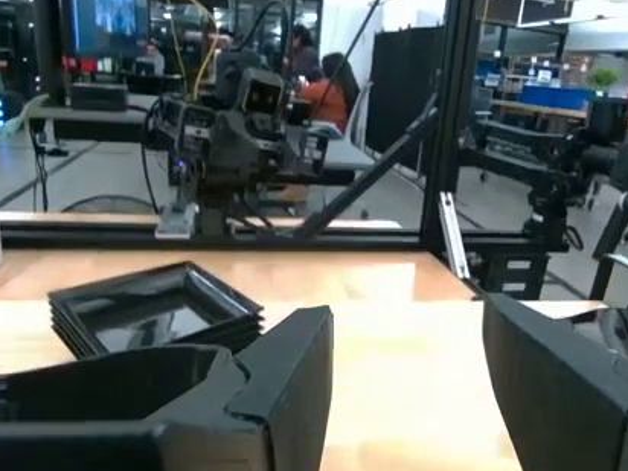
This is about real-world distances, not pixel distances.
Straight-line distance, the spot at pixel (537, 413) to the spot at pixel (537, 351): 10 mm.
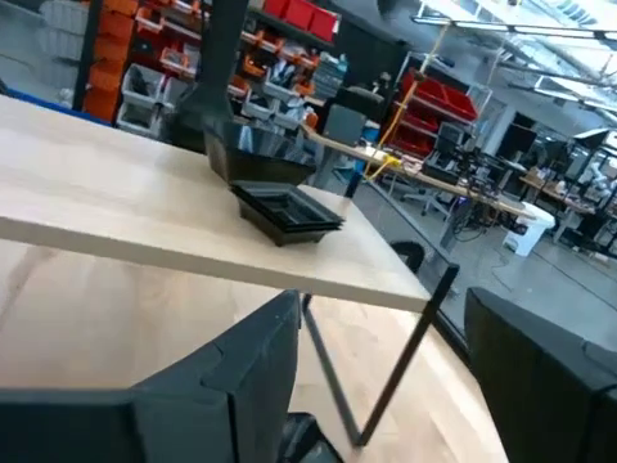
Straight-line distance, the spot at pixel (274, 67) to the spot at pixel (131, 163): 1873 mm.
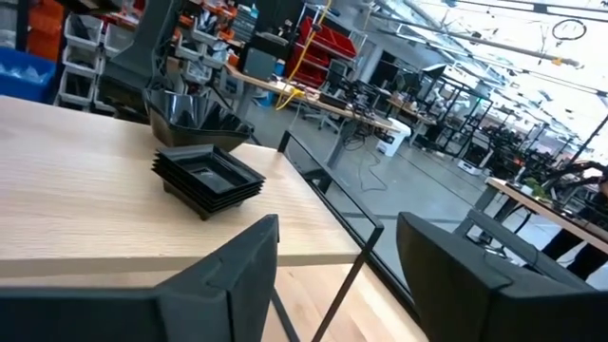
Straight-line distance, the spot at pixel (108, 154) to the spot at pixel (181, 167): 83 mm.
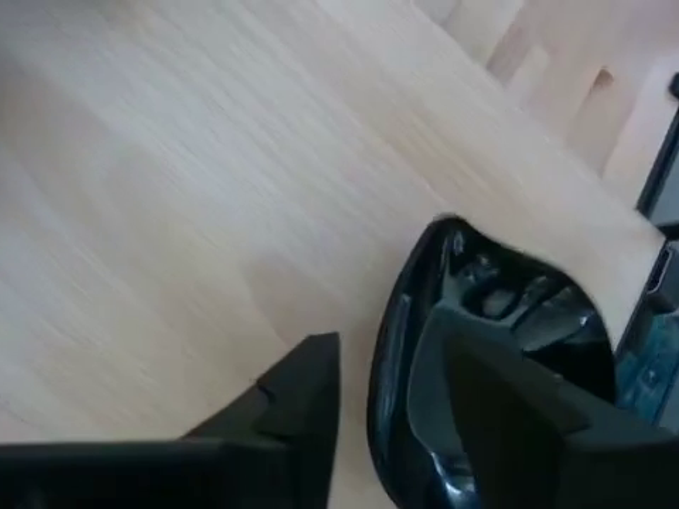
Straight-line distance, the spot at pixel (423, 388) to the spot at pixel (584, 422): 81 mm.
